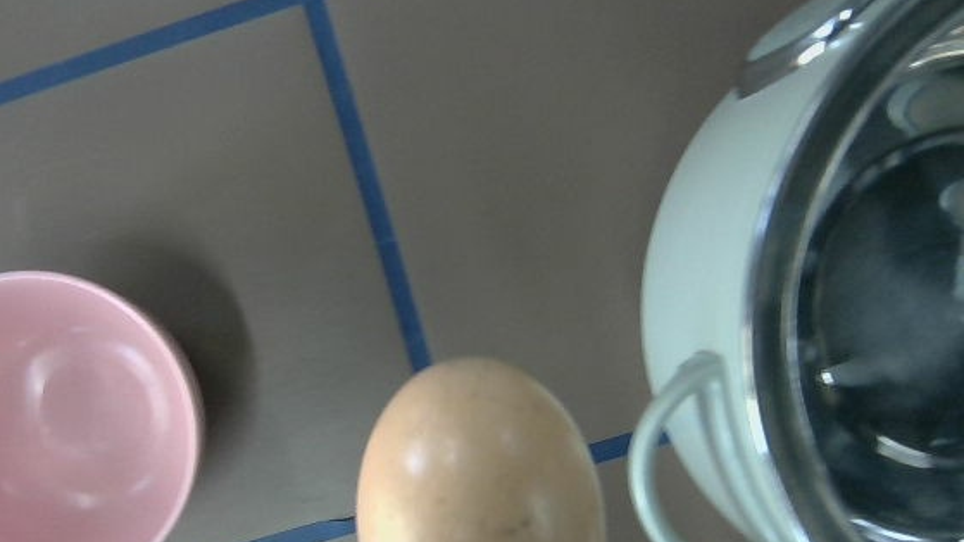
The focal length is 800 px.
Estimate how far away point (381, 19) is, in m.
0.353
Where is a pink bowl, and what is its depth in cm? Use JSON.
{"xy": [38, 408], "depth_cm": 35.9}
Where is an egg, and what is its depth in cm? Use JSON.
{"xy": [478, 503], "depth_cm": 13.0}
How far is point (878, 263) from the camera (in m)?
0.306
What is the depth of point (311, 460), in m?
0.372
